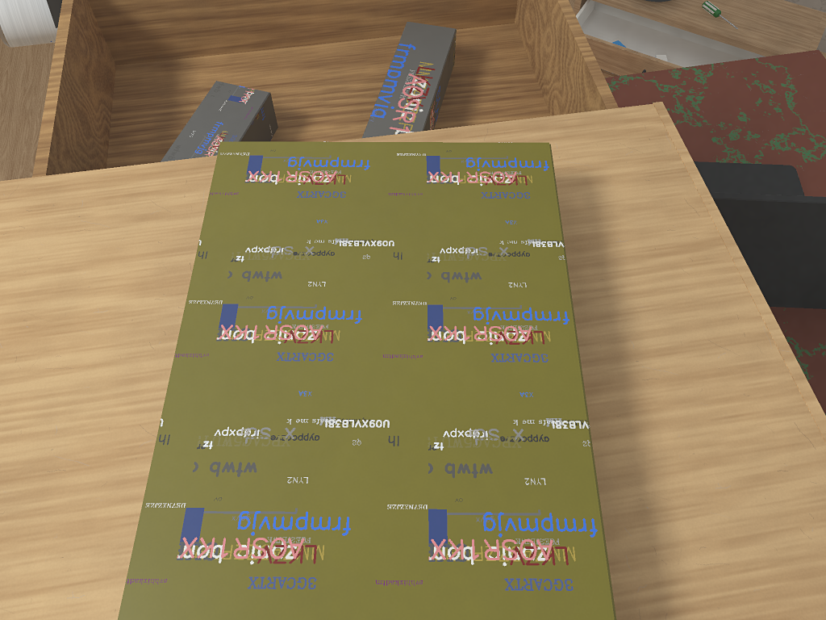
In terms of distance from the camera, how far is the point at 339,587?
0.242m

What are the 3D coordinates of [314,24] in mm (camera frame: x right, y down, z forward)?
(-85, -248, 606)

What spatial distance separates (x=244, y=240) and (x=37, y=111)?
2449mm

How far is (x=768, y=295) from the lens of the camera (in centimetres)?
86.2

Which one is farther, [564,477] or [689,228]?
[689,228]

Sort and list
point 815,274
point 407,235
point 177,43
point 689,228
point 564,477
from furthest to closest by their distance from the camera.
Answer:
point 815,274
point 177,43
point 689,228
point 407,235
point 564,477

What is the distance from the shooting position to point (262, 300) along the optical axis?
1.001 feet

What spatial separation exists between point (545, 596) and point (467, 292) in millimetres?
128

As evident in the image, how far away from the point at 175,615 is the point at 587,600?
0.462 ft

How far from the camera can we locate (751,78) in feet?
3.680

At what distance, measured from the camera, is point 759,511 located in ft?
0.946

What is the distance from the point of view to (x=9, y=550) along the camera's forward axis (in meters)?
0.280

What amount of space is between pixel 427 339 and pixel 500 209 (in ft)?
0.262

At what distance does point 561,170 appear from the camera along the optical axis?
0.391 meters

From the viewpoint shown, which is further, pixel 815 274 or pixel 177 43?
pixel 815 274

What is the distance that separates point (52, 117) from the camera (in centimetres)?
45.3

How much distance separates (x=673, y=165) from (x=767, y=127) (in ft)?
2.627

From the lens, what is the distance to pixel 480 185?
13.42 inches

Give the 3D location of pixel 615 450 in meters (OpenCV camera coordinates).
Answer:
(0.088, 0.061, 0.303)

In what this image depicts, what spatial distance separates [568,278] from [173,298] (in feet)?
0.627

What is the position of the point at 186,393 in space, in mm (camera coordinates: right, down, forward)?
(-91, 34, 281)

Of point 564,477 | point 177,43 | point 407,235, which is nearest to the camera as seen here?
point 564,477

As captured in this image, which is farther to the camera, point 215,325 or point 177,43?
point 177,43
